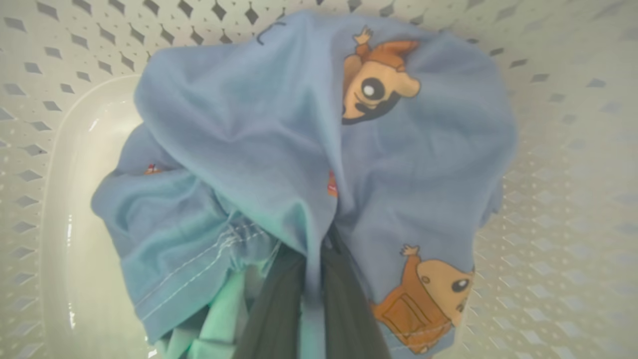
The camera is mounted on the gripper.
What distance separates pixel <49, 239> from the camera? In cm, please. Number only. 10.5
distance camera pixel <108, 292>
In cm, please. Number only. 11.8
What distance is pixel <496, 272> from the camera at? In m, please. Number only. 0.125
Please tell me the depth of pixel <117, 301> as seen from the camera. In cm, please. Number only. 11.8
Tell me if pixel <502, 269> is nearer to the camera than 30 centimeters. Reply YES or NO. YES
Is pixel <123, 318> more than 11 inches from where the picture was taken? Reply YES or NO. NO
